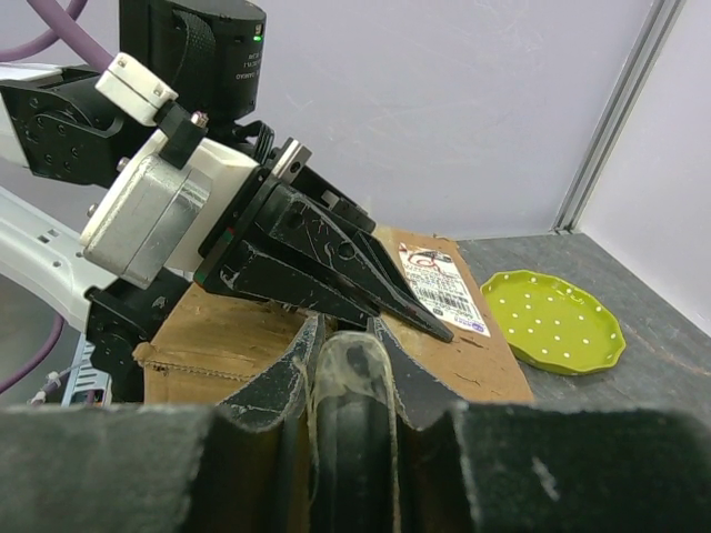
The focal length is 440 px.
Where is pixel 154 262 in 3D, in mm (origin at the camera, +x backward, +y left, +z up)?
(-155, 71, 2)

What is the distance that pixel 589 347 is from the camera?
0.571 meters

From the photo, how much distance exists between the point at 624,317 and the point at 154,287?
64.6 centimetres

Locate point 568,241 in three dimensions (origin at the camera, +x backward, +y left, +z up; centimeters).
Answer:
(-81.5, -40.5, 4.9)

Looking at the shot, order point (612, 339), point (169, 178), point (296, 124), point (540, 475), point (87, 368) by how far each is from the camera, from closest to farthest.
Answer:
point (540, 475) < point (169, 178) < point (87, 368) < point (612, 339) < point (296, 124)

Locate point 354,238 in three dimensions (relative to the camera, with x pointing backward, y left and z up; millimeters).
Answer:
(-246, -1, 17)

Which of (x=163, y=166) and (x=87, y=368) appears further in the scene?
(x=87, y=368)

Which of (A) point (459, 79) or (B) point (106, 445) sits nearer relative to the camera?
(B) point (106, 445)

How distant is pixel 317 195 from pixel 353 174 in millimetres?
498

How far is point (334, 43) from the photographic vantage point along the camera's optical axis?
1.953 feet

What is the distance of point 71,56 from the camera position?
51.8 centimetres

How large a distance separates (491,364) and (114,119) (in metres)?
0.257

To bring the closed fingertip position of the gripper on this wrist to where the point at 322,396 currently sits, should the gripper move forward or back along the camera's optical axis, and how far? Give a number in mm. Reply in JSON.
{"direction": "back", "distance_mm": 67}

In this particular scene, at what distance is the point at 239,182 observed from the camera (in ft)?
0.625

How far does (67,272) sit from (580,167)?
856mm

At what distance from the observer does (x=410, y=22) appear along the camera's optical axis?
60.4 centimetres

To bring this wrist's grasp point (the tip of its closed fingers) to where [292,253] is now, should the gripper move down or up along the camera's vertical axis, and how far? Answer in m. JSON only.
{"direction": "up", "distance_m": 0.027}

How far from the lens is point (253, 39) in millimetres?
222

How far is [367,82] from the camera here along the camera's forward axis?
0.638 m

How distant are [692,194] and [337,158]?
559 millimetres

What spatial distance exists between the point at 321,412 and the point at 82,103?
0.840 ft

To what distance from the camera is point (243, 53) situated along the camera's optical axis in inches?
8.70

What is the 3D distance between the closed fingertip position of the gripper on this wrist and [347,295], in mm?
72

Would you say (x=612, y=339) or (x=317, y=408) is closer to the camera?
(x=317, y=408)

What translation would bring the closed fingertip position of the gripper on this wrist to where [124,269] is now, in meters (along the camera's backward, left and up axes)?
(-0.002, 0.078, 0.020)

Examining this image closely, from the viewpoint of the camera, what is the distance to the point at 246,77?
0.758 ft

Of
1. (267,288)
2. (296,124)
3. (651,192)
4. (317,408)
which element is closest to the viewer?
(317,408)
